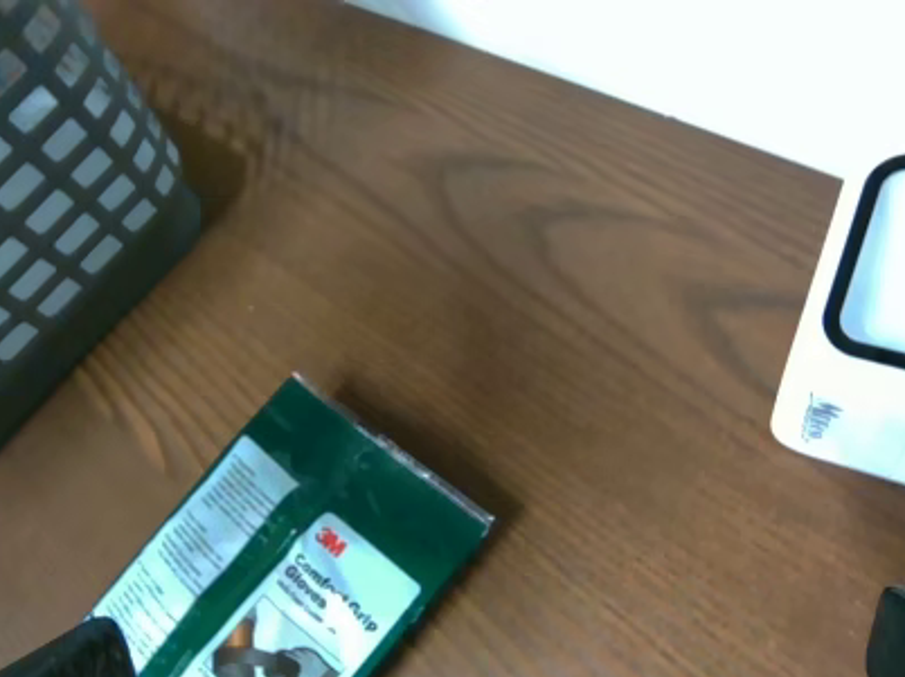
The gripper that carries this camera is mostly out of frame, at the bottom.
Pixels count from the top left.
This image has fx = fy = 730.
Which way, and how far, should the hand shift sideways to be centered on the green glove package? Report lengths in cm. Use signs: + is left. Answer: +8
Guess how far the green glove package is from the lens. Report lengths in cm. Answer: 34
